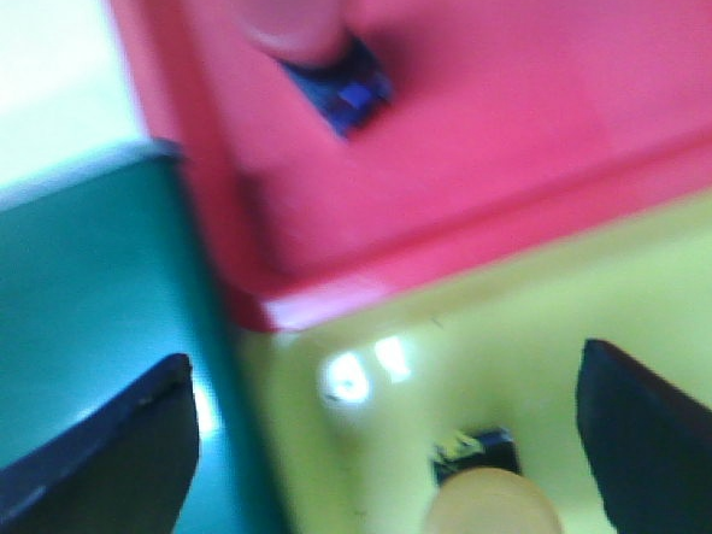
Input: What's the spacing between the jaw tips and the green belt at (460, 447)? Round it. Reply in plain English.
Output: I estimate 0.11 m.
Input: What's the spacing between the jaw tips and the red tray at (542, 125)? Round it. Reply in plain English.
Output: I estimate 0.15 m.
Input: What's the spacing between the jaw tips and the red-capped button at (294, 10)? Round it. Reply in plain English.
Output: I estimate 0.11 m.
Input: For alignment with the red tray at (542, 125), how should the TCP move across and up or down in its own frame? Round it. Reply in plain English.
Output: Aligning the claw with the red tray at (542, 125) in the tool frame takes 0.06 m right and 0.03 m up.
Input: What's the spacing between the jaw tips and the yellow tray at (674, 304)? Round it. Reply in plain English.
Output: I estimate 0.15 m.
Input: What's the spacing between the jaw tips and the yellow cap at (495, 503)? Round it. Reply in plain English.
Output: I estimate 0.06 m.
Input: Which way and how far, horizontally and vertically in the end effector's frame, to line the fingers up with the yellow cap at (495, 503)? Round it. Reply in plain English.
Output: The in-plane displacement from the gripper axis to the yellow cap at (495, 503) amounts to 0.03 m right and 0.05 m down.
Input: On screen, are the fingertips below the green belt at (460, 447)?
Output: No.
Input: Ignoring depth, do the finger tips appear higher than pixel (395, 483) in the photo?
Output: Yes.
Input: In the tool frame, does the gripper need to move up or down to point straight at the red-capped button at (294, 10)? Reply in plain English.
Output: You'd move up.
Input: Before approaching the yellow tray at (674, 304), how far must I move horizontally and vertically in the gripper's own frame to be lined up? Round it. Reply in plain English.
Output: The gripper should go 0.11 m right and 0.03 m down.
